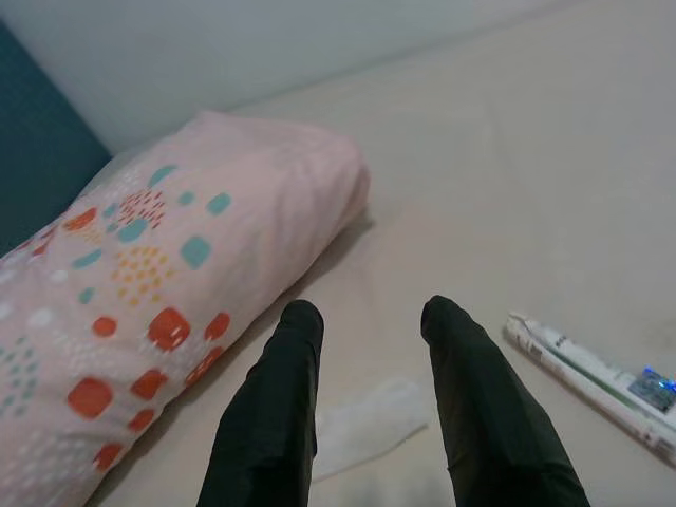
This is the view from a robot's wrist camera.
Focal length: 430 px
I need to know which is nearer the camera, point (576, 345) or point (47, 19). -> Point (576, 345).
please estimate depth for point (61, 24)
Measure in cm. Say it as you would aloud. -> Eighty-seven centimetres.
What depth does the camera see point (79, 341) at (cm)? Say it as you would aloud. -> Thirty-four centimetres.
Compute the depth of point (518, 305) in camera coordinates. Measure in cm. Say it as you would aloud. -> Thirty-six centimetres.
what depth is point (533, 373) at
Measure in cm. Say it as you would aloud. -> Thirty-two centimetres.
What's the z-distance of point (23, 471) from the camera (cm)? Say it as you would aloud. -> Thirty-one centimetres.
